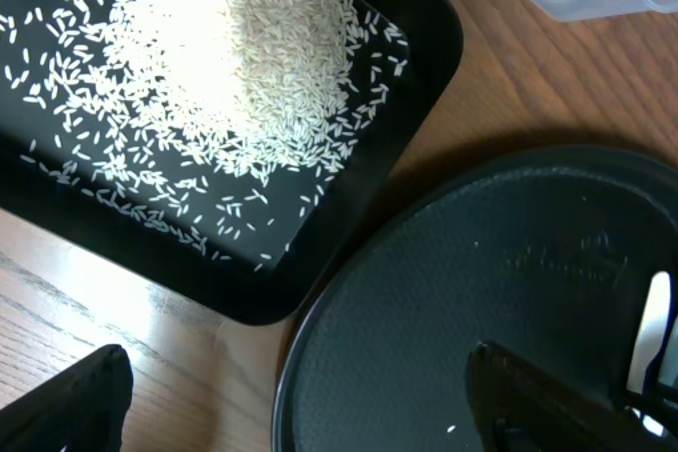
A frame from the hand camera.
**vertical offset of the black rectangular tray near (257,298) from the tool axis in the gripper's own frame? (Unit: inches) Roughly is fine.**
3 down

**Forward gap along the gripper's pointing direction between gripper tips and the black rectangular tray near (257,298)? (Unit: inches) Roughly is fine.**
5

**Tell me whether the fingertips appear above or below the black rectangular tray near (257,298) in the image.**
Below

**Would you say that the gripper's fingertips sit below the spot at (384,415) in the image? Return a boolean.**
False

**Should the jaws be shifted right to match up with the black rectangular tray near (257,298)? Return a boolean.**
False

